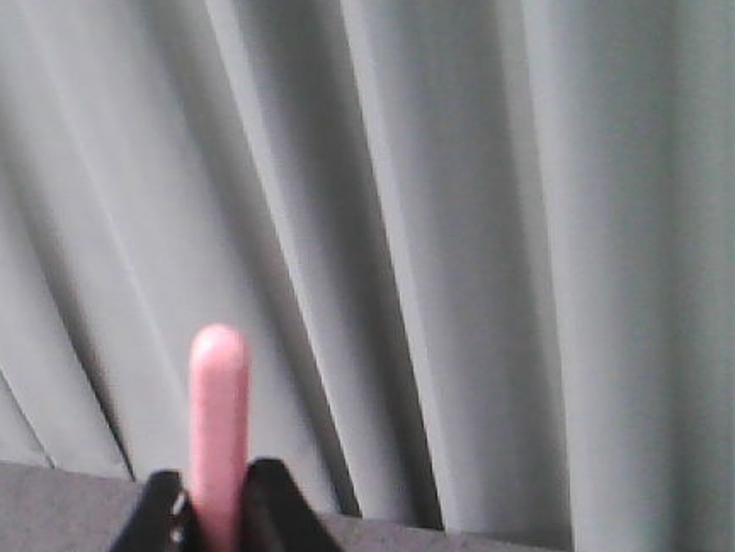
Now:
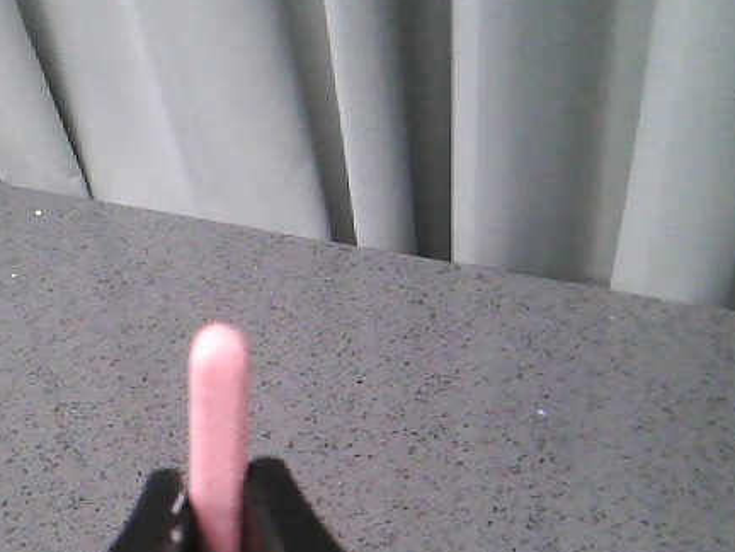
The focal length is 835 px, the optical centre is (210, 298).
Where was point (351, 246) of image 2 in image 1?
[357, 518]
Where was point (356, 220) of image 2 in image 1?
[358, 496]
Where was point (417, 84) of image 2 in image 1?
[391, 389]
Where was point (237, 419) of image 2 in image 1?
moved
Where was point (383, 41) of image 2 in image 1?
[359, 363]
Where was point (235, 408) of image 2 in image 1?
moved
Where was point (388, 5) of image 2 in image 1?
[359, 337]
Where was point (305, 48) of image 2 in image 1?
[299, 365]
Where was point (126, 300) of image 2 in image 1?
out of view
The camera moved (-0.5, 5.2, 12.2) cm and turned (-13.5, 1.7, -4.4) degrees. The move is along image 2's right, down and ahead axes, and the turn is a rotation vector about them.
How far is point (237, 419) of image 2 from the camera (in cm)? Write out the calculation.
Same point in image 1: it moved, so can't triangulate
Depth ~ 10.1 cm
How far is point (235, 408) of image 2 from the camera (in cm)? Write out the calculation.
Same point in image 1: it moved, so can't triangulate
Depth ~ 10.1 cm
